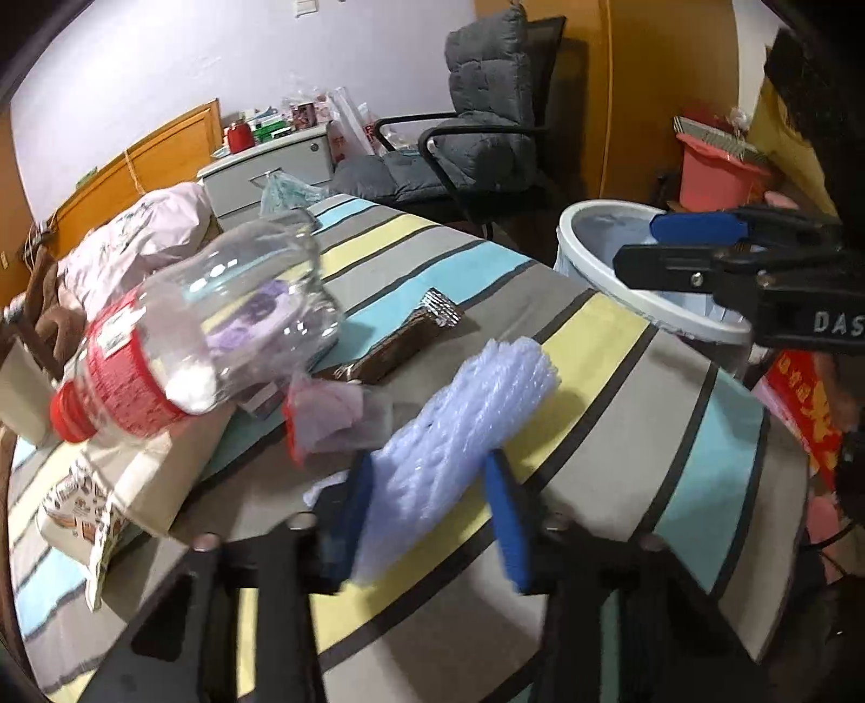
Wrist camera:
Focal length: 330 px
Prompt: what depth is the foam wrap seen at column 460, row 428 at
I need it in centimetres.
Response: 11.4 centimetres

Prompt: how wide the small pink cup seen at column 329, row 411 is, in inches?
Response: 1.2 inches

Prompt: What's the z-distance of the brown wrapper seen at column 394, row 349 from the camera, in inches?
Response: 6.7 inches

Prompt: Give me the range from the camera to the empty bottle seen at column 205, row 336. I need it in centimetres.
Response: 8.8 centimetres

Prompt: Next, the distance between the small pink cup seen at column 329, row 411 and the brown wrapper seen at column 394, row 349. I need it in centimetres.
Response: 5.5 centimetres

